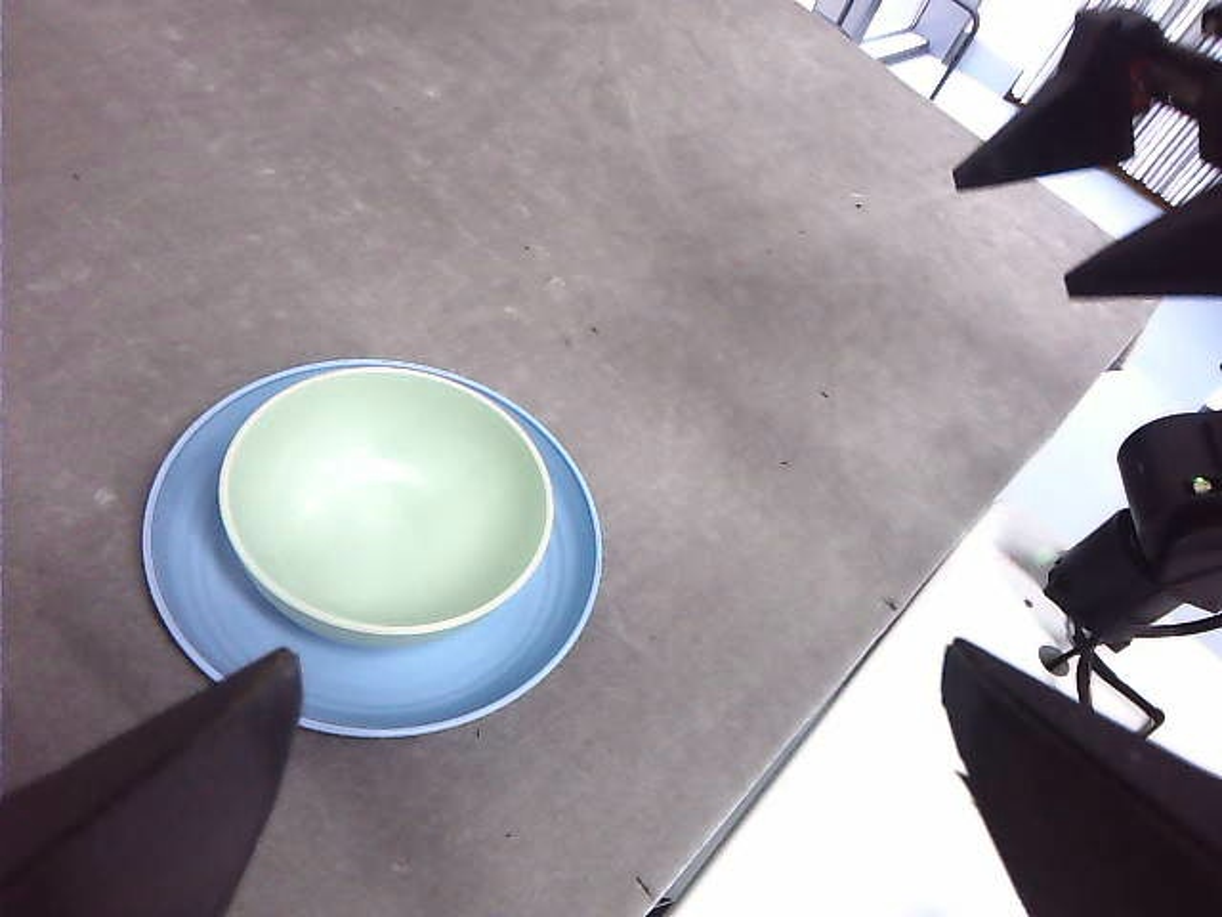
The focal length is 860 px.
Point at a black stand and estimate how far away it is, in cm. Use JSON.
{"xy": [1148, 553], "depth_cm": 46.8}
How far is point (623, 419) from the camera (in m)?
0.52
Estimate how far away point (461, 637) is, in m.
0.40
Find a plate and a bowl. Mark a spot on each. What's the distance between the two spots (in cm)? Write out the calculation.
Plate: pixel (552, 614), depth: about 41.3 cm
Bowl: pixel (384, 491), depth: about 43.3 cm
Difference in the image plane: about 10.3 cm
Depth difference = 43.3 - 41.3 = 2.0 cm
Straight-line distance = sqrt(difference in the image plane^2 + depth difference^2) = sqrt(10.3^2 + 2.0^2) = 10.5 cm
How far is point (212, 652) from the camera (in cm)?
35.7
